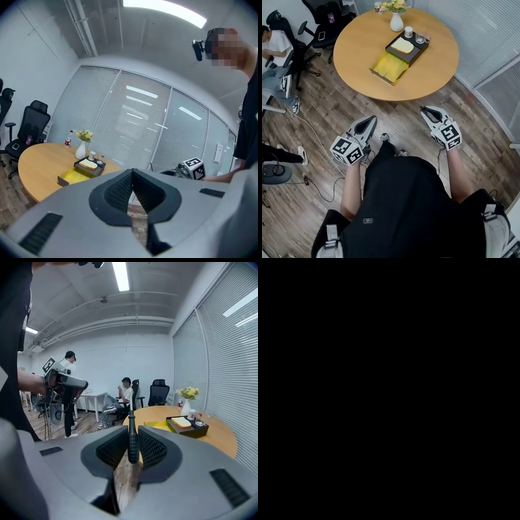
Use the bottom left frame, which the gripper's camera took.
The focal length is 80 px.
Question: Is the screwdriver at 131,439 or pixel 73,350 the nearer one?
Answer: Going with the screwdriver at 131,439.

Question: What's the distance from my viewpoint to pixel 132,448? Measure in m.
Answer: About 0.10 m from the camera.

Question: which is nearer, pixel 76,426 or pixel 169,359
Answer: Pixel 76,426 sits closer.

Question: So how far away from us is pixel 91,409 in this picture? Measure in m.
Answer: I'd say 2.51 m.

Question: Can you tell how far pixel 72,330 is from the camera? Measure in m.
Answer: Its depth is about 1.75 m.

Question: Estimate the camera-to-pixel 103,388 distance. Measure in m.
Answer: Its depth is about 2.34 m.

